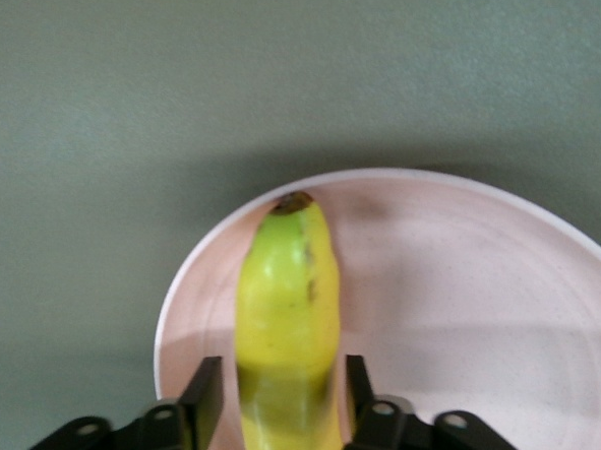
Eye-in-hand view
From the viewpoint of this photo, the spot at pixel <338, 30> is 15cm away.
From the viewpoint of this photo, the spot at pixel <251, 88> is 16cm away.
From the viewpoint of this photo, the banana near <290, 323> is 13cm away.
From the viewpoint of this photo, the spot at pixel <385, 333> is 16cm away.
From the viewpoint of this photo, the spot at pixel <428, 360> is 16cm away.
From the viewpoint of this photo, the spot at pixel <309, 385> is 14cm away.
